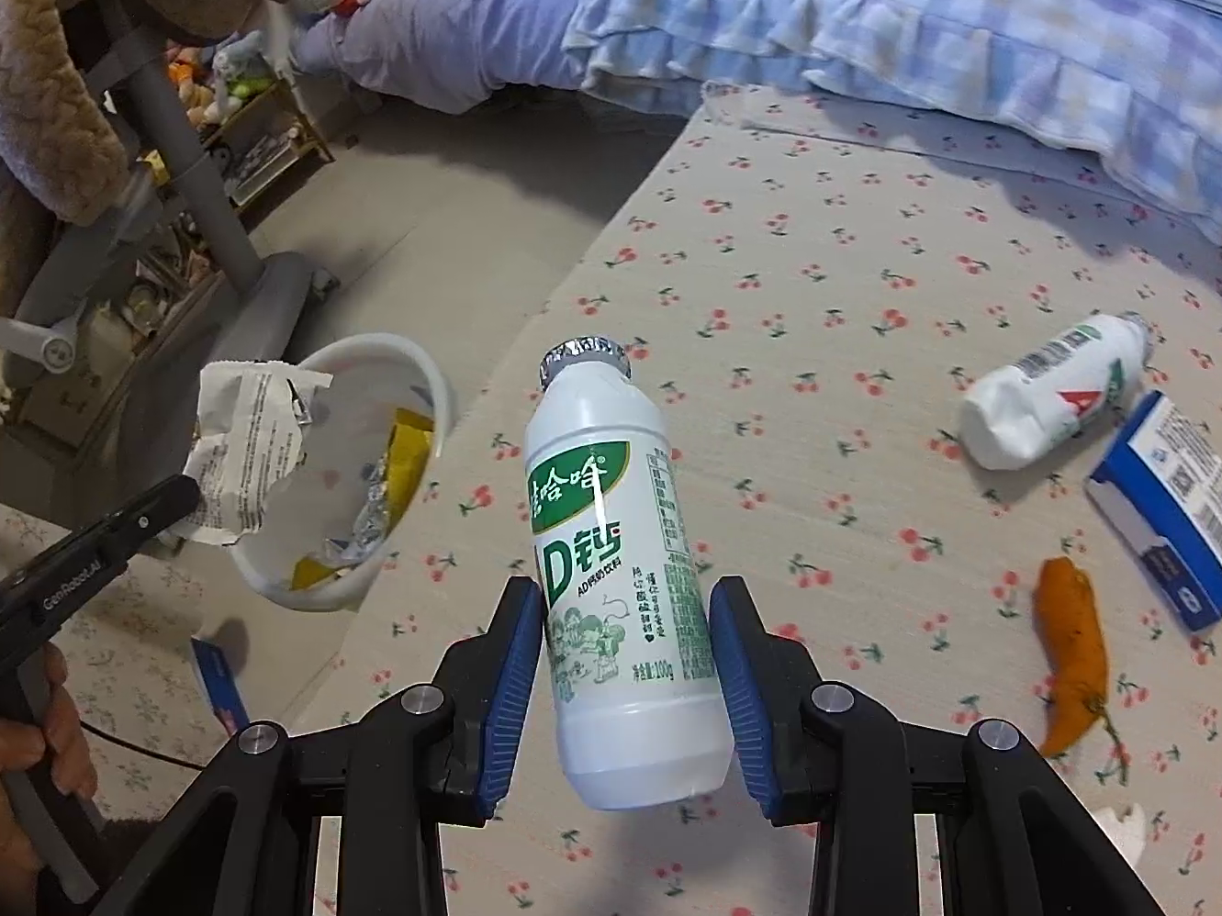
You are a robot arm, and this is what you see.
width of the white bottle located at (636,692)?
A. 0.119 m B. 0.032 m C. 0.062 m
B. 0.032 m
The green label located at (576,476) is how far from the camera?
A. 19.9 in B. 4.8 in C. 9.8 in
B. 4.8 in
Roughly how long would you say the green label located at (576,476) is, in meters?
0.026 m
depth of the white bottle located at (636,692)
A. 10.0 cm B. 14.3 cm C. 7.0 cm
A. 10.0 cm
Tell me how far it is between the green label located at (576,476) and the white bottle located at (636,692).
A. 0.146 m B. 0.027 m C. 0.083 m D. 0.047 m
D. 0.047 m
